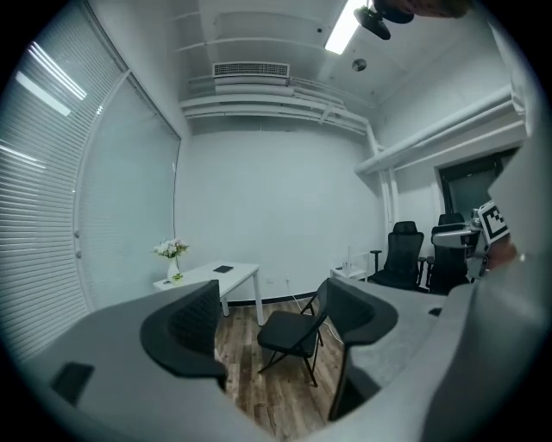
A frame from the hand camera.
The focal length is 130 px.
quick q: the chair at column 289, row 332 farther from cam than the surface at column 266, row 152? Nope.
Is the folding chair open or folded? Open
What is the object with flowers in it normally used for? It is used for holding and displaying flowers.
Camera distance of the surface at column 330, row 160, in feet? I'd estimate 6.7 feet.
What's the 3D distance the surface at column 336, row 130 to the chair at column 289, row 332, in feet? 10.1 feet or so.
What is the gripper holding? The gripper isn't holding anything.
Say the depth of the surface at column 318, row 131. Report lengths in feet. It's roughly 6.7 feet from the lens.
